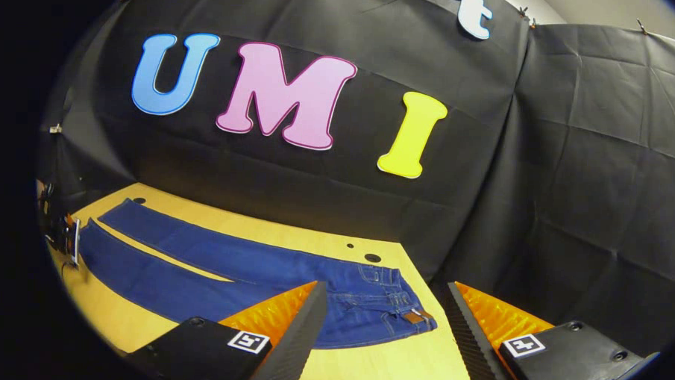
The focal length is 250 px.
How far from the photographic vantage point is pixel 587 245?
38.0 centimetres

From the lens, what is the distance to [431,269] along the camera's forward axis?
96.1cm

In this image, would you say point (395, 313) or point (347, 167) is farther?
point (347, 167)

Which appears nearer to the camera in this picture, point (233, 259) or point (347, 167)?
point (233, 259)

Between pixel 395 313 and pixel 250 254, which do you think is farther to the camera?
pixel 250 254

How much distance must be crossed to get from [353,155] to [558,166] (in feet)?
2.188

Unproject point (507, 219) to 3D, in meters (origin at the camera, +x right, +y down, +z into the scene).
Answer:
(0.597, 0.129, 0.688)

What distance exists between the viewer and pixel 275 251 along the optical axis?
0.644 meters

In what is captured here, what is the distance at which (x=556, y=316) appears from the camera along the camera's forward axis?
409 mm

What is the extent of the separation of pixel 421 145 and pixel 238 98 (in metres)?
0.576

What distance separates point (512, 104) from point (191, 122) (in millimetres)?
1104

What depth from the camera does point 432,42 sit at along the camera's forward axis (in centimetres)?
55.8

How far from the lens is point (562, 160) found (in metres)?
0.491

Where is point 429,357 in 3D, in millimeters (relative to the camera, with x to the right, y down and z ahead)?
(164, 397, 352)

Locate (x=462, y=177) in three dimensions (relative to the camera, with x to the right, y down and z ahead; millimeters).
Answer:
(442, -50, 763)

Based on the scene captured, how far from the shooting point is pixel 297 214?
78.3 cm

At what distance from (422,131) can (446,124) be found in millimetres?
91

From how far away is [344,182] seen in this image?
2.427 feet

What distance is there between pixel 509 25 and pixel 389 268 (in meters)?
1.123

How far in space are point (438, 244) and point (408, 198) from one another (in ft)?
0.992

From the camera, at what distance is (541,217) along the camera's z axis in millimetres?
558
